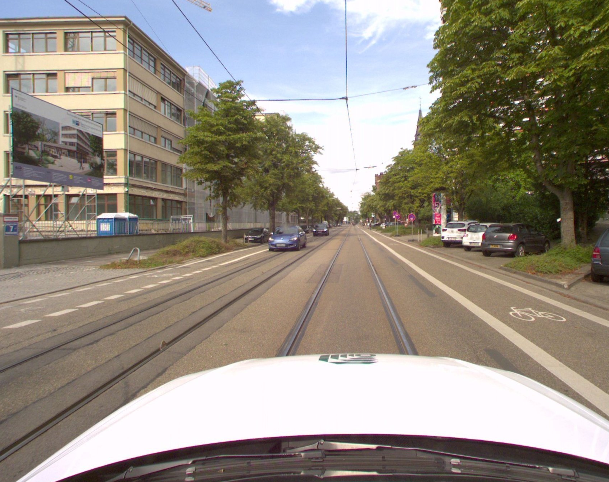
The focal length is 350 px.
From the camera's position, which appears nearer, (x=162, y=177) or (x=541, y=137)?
(x=541, y=137)

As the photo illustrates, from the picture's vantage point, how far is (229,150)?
927 inches

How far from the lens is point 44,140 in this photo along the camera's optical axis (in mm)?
16245

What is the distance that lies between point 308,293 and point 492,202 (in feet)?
88.6

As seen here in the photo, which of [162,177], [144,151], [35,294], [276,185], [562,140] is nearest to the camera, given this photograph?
[35,294]

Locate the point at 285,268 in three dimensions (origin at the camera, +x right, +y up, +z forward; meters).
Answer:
(-0.59, -0.90, 12.23)

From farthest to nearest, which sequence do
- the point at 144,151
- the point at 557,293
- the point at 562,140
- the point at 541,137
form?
the point at 144,151, the point at 541,137, the point at 562,140, the point at 557,293

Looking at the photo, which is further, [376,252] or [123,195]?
[123,195]

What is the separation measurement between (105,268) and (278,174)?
22.4 m

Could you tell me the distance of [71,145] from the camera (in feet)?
58.1

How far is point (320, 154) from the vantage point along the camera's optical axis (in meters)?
35.5

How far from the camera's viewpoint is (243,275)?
429 inches

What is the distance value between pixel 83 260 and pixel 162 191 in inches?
1046

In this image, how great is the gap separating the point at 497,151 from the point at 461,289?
10.6m

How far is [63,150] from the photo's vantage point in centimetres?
1732

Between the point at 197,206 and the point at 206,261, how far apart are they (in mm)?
32314

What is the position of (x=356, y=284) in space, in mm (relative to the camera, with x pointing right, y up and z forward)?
(1342, -1052, 8655)

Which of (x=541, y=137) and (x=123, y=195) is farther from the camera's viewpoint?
(x=123, y=195)

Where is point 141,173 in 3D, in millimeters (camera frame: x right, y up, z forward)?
(-16688, 7052, 38354)

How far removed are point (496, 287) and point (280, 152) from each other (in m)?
29.7

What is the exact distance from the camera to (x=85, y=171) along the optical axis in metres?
18.6

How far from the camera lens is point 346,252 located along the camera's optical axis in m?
18.4

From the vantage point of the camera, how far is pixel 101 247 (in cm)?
1910
